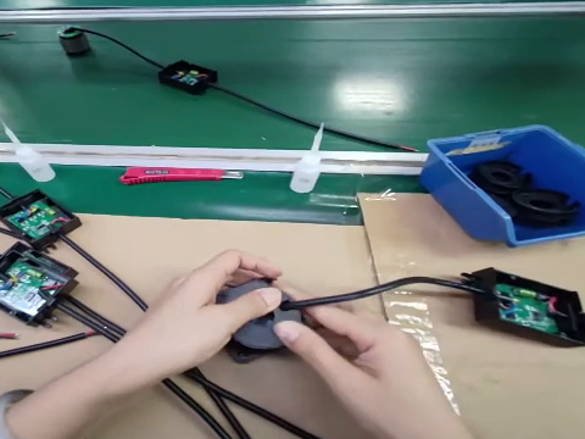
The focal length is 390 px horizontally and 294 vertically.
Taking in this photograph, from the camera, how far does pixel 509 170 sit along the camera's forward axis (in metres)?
0.453

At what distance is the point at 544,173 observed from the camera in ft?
1.443

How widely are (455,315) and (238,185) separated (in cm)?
23.6

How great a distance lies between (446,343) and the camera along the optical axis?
34.8 centimetres

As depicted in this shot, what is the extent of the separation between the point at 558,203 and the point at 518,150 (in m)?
0.080

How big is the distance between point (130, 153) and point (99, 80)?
0.264 m

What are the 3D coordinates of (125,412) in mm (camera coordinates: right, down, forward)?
(-117, 179, 267)

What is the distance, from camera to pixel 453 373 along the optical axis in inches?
13.16

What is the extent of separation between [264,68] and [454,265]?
1.056 meters

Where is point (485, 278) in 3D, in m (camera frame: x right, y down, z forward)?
(0.143, 0.058, 0.364)

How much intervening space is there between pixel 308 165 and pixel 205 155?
0.385 ft

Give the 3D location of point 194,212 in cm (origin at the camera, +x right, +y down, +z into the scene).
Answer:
(-9.9, -0.9, 38.0)

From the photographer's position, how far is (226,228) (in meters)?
0.377

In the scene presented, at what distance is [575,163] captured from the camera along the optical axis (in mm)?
414

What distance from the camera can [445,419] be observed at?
0.240 m

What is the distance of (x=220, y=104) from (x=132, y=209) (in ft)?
0.825

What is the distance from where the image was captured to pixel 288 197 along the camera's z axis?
0.408 metres

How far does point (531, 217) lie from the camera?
405 mm
